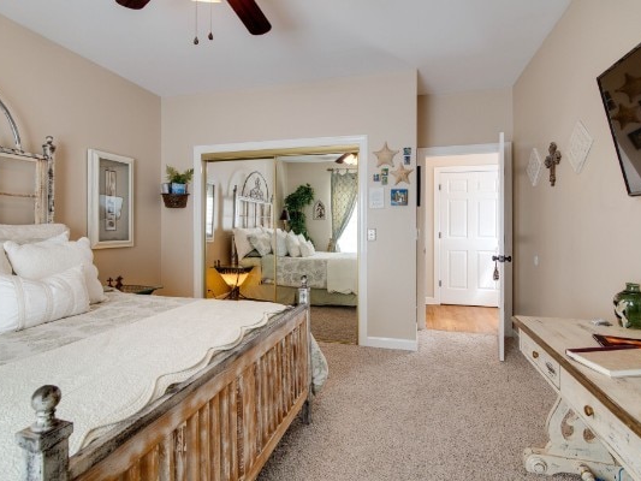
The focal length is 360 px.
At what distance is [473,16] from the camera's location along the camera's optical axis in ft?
8.43

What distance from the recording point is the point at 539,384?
267cm

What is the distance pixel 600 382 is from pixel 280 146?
3306mm

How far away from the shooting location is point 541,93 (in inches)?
116

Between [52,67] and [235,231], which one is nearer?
[52,67]

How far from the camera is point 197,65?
339cm

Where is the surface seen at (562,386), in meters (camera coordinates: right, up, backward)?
(0.88, -0.53, -1.29)

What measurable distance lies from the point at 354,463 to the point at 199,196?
317 centimetres

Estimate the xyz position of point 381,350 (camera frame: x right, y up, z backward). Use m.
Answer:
(0.59, -1.05, -3.43)

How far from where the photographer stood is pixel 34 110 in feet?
9.13

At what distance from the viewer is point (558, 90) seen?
2.58 m

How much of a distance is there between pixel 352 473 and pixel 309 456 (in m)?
0.25

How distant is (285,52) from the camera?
10.2ft

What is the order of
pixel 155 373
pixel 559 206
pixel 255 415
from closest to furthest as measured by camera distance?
pixel 155 373 → pixel 255 415 → pixel 559 206

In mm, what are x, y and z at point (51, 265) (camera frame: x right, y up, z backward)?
(-1516, -139, -2048)

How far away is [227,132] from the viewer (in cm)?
396

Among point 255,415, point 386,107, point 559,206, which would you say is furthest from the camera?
point 386,107

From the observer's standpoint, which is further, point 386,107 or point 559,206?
point 386,107

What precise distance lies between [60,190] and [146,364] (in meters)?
2.55

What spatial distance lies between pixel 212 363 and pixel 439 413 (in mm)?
1645

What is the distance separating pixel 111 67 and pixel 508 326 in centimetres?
482

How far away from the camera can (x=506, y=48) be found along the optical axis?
303cm

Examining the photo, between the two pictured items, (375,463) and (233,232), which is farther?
(233,232)
